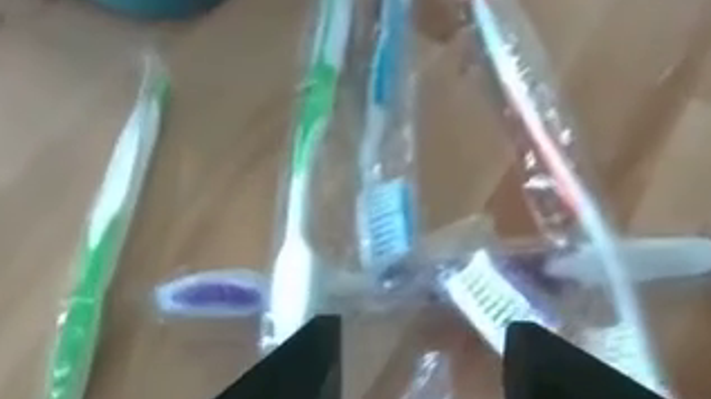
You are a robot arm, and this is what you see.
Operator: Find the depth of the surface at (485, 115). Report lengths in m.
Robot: 0.263 meters.
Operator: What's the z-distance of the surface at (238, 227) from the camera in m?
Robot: 0.232 meters.
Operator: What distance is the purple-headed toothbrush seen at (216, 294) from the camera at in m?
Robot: 0.206 meters.
